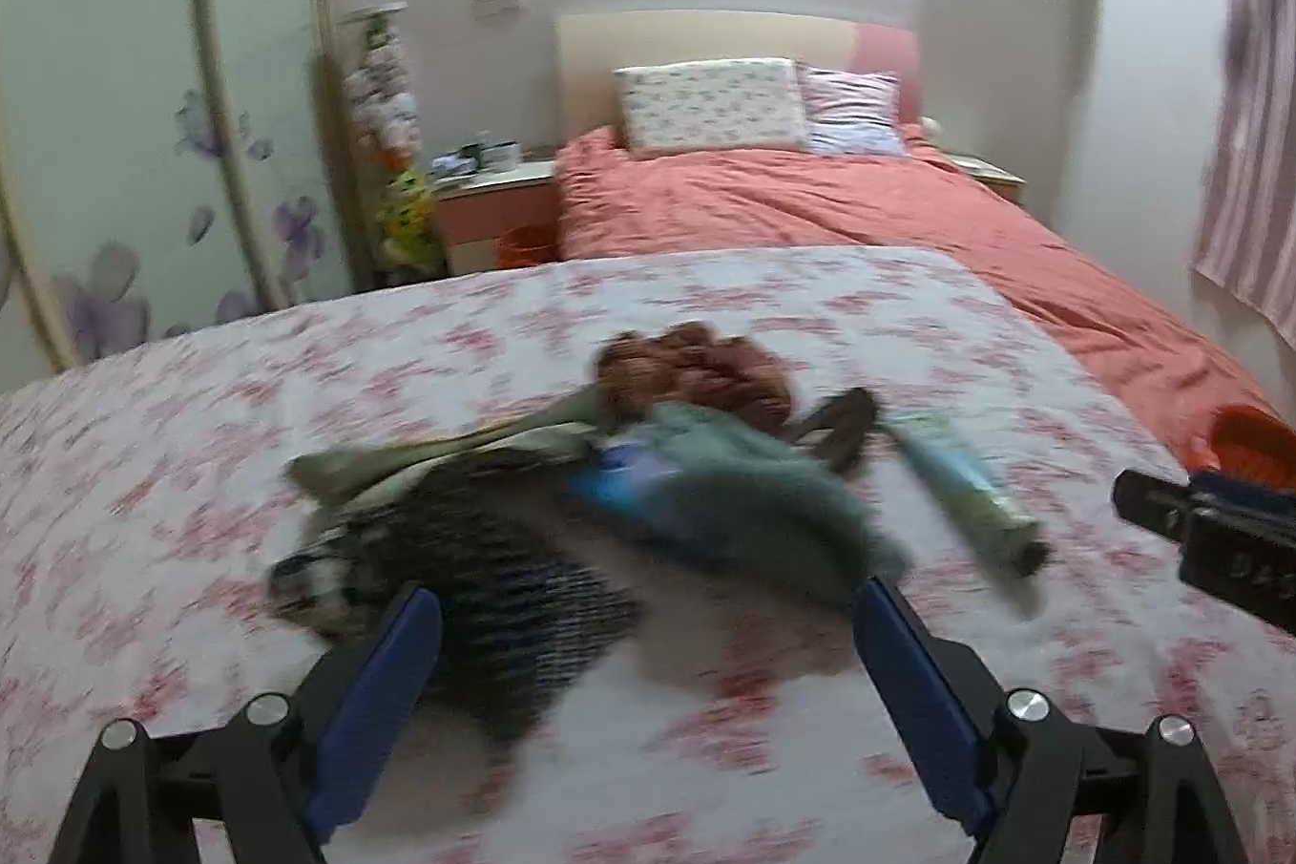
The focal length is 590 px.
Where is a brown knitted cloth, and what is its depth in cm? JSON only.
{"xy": [681, 364], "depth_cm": 28.0}
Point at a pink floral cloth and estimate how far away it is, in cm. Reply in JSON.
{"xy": [713, 855], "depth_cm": 13.4}
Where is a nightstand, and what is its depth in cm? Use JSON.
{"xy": [491, 204], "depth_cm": 180.3}
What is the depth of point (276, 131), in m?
1.315
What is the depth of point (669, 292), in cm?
40.4
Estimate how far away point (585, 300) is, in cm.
39.8
